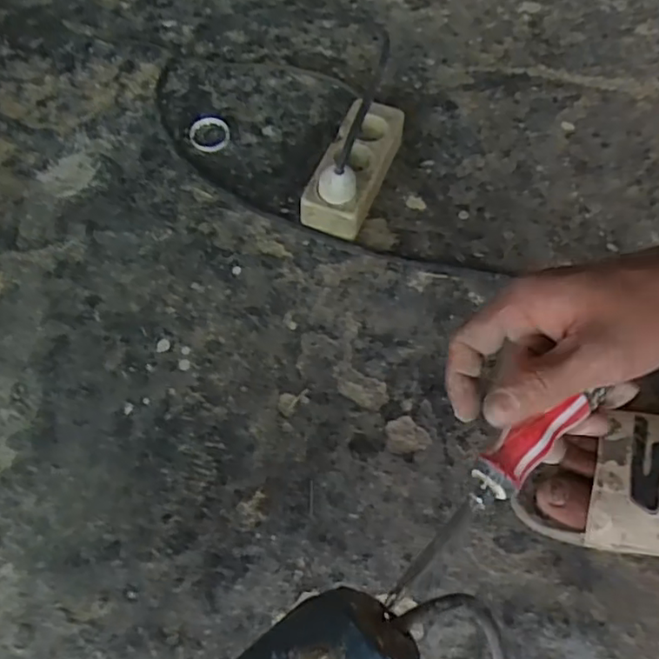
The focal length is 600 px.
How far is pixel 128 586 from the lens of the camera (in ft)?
1.481

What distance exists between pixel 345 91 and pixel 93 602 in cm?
56.0

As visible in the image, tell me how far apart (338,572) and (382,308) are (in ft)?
0.752

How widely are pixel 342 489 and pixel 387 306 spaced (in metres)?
0.171

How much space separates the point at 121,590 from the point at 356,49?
2.060 feet

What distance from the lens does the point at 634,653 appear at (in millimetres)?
422

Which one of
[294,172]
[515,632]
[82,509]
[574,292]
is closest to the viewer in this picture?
[574,292]

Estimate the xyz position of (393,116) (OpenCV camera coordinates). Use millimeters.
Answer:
(65, -216, 611)

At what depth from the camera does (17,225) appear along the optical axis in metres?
0.602

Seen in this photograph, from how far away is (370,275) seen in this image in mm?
563

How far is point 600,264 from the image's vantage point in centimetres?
28.7

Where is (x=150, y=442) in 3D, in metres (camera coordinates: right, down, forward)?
(-0.148, 0.094, 0.500)

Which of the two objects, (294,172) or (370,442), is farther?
(294,172)

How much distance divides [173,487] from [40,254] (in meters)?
0.272

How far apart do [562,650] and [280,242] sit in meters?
0.409

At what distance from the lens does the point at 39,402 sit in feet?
1.681

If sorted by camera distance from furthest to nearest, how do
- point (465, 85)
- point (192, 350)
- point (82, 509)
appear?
point (465, 85)
point (192, 350)
point (82, 509)

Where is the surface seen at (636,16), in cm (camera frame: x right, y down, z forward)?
(38.2, -38.9, 74.8)

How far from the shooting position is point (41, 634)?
439mm

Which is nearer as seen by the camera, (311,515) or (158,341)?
(311,515)

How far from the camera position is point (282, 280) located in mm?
565

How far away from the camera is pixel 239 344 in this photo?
53.8cm

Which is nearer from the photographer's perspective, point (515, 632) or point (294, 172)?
point (515, 632)
